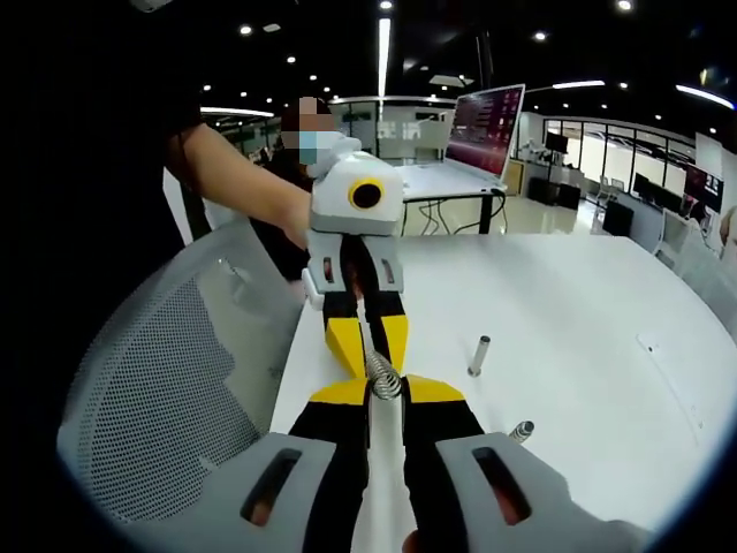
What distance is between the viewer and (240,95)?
3.769 m

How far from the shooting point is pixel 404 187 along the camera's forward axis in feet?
1.628

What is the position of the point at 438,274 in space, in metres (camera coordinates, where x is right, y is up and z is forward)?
(0.113, -0.006, 0.455)

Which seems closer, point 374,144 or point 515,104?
point 515,104

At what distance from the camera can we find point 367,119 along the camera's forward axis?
16.626ft

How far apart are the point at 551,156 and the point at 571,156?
1.093 metres

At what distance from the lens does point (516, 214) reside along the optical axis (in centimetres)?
344.0

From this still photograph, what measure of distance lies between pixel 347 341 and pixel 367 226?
0.330 ft

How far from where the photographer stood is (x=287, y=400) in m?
0.234

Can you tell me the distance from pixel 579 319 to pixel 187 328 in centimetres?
55.4

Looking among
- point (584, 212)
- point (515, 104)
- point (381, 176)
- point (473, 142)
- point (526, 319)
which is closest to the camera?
point (381, 176)

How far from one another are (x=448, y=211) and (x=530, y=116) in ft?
13.796

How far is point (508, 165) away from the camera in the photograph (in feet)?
1.378

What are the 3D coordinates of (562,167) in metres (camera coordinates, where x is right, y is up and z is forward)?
(4.020, 2.281, 3.864)

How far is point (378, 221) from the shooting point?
0.205 metres

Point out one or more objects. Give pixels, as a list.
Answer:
- mesh office chair (162, 381)

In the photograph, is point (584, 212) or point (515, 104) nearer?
point (515, 104)

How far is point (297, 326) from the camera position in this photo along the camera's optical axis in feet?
1.132
